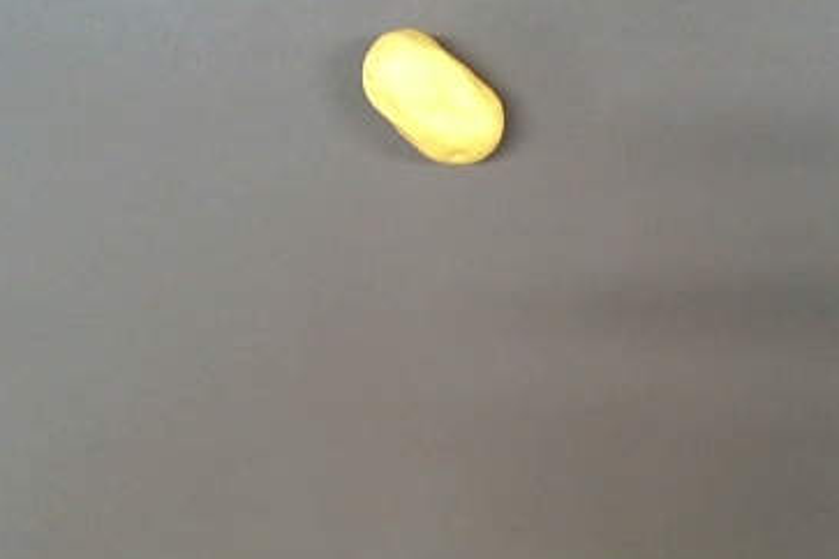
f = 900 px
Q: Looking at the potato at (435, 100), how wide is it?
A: A gripper closing on the potato at (435, 100) needs an opening of about 2.1 inches.
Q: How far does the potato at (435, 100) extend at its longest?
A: The span of the potato at (435, 100) along its longest direction is 3.6 inches.
